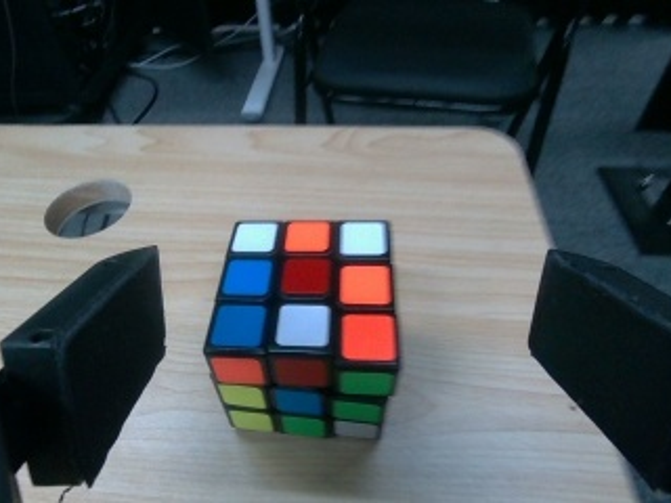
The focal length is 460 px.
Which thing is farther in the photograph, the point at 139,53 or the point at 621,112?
the point at 139,53

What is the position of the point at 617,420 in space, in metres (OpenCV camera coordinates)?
(0.046, 0.028, 0.078)

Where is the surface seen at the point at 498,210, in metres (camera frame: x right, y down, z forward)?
(0.085, -0.021, 0.246)

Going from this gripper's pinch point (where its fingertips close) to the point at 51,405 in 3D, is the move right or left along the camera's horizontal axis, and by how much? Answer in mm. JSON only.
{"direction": "left", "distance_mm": 40}

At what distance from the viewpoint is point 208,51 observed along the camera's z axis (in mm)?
1475

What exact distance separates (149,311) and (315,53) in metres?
0.821

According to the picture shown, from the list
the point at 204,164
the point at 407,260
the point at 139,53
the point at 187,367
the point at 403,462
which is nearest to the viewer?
the point at 403,462

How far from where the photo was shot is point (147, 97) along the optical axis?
158.0 cm

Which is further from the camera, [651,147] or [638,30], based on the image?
[638,30]

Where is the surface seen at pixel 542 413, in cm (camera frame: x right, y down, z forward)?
(7.5, 6.0, 17.3)

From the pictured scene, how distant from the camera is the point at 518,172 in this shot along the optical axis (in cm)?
26.6

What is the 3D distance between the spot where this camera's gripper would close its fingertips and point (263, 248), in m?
0.047

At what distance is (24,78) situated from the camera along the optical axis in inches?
48.69

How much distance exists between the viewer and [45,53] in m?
1.230

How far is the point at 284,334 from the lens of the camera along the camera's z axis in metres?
0.128

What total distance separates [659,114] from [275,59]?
1173mm

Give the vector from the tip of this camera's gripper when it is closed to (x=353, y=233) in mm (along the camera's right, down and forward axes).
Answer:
(5, -12, 41)

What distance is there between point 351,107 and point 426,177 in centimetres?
124.6

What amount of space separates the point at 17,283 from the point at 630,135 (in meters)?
1.564

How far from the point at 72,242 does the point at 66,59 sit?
1344 millimetres

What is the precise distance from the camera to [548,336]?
0.096 metres

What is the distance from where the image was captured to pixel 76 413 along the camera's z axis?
62 mm

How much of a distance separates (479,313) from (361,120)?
49.80 inches

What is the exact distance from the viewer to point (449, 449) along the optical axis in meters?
0.164

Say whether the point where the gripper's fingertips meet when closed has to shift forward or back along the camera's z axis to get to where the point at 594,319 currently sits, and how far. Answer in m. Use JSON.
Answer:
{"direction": "back", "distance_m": 0.030}

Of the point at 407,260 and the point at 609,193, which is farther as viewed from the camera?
the point at 609,193

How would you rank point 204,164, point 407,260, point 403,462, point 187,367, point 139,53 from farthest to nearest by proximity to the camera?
point 139,53
point 204,164
point 407,260
point 187,367
point 403,462
